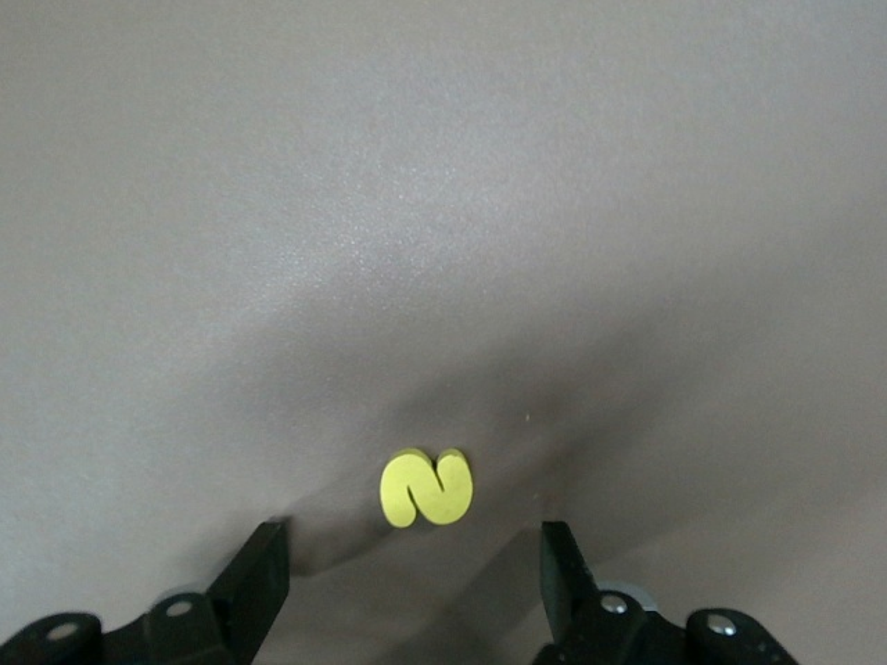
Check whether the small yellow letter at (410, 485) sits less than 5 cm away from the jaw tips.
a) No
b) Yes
b
